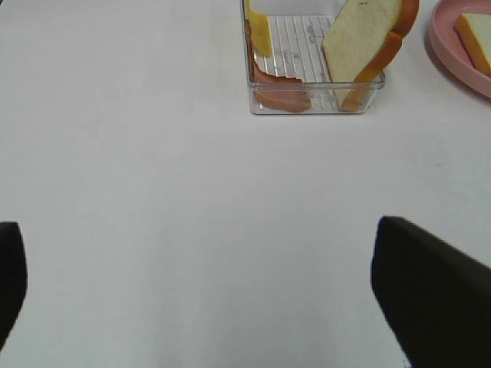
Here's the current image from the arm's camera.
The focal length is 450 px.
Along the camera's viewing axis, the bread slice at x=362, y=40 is 44.6 centimetres out.
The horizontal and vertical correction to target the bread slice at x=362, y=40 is 16.7 centimetres to the right and 0.0 centimetres up.
